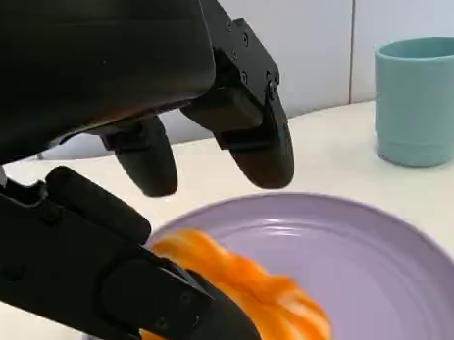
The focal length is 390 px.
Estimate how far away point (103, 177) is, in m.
0.409
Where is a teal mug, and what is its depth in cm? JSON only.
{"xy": [426, 75], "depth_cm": 29.4}
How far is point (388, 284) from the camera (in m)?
0.225
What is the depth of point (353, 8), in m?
0.420
